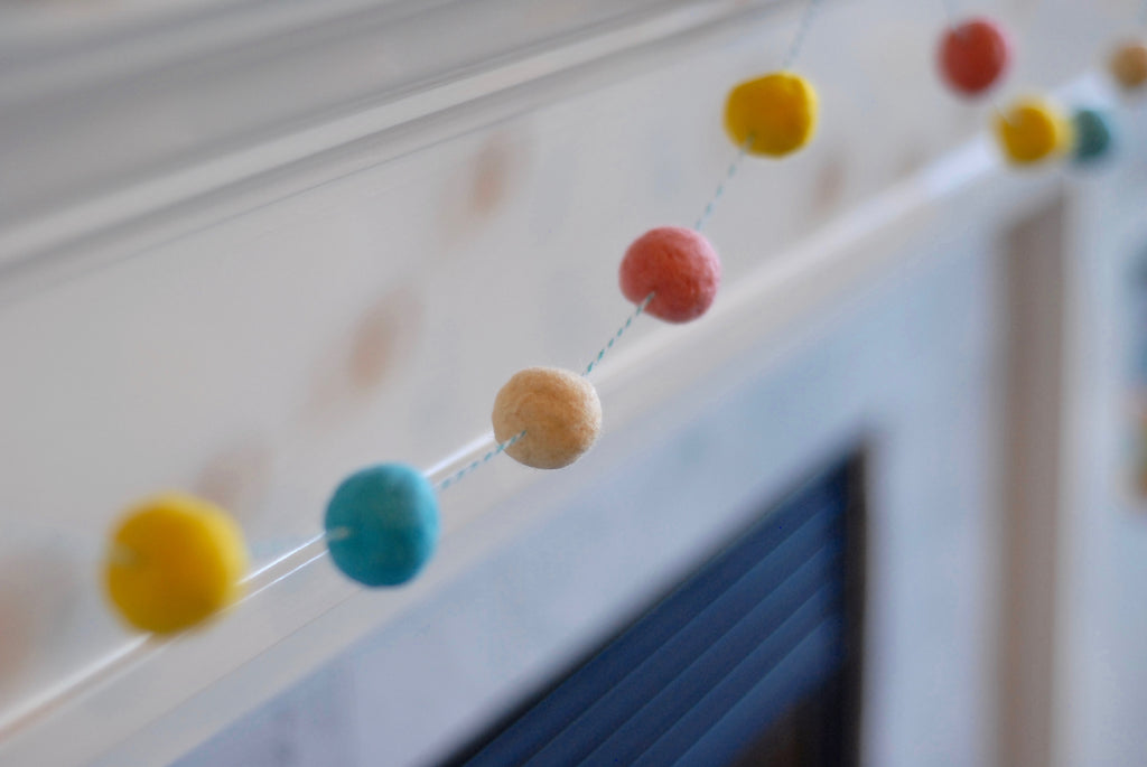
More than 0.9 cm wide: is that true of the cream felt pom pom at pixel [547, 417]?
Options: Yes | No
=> Yes
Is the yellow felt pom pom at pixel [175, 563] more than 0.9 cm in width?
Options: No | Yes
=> Yes
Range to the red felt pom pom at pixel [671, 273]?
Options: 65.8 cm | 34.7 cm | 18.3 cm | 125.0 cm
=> 34.7 cm
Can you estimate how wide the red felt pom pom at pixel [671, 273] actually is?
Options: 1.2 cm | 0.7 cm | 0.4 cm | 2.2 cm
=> 2.2 cm
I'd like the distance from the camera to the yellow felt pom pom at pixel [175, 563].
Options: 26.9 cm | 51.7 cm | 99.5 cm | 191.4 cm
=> 26.9 cm
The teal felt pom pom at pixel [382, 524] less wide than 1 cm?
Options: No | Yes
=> No
